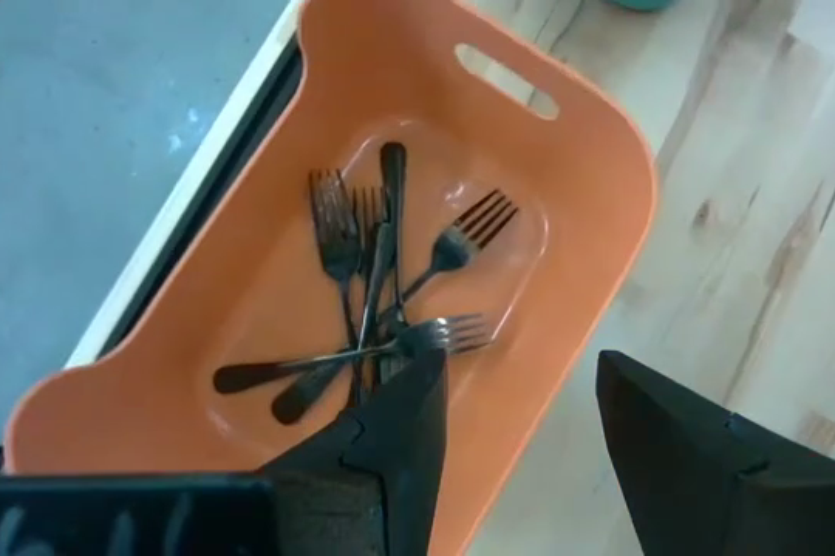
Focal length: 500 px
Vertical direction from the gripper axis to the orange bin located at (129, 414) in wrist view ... Down
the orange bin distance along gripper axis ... 11cm
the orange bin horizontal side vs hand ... Left
